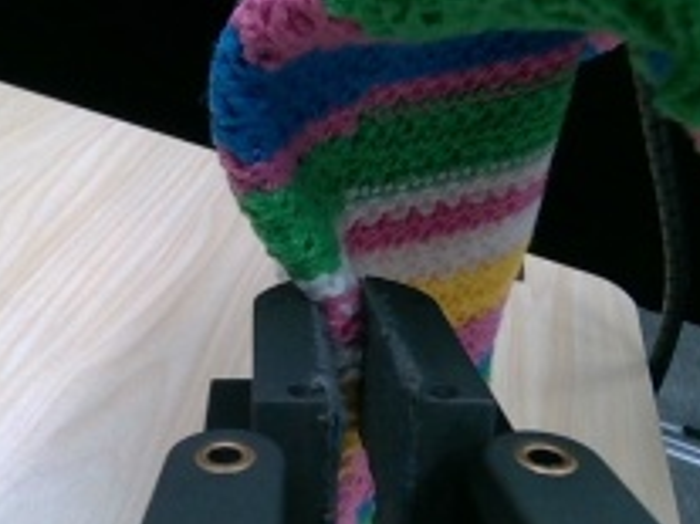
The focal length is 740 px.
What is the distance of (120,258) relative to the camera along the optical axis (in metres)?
0.377

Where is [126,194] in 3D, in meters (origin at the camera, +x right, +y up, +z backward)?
(-0.134, 0.040, -0.430)

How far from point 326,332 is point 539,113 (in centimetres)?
6.1

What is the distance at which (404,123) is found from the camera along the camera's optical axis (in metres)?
0.125

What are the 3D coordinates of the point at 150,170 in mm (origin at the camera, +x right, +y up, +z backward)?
(-127, 58, -459)

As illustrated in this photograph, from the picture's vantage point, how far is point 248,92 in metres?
0.104

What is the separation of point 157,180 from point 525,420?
0.257 m

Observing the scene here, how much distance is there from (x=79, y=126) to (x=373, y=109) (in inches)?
16.19

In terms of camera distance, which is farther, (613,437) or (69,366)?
(613,437)

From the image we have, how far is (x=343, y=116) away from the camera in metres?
0.118

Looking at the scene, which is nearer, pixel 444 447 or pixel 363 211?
pixel 444 447

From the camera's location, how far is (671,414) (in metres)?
1.481

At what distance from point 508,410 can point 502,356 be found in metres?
0.041

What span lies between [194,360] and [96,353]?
0.144 ft

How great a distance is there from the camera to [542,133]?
0.445ft

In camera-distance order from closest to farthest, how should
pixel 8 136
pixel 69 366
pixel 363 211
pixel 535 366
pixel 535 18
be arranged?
pixel 535 18 < pixel 363 211 < pixel 69 366 < pixel 535 366 < pixel 8 136

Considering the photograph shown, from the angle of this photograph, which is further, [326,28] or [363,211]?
[363,211]

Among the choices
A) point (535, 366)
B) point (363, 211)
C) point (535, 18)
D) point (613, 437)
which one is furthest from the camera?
point (535, 366)

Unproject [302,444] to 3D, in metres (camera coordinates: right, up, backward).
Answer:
(-0.005, -0.020, -0.078)

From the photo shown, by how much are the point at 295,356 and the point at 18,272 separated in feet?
0.990

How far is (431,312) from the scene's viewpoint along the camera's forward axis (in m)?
0.099

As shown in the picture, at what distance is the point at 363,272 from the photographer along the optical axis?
131 millimetres

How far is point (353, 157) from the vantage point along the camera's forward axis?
121 mm
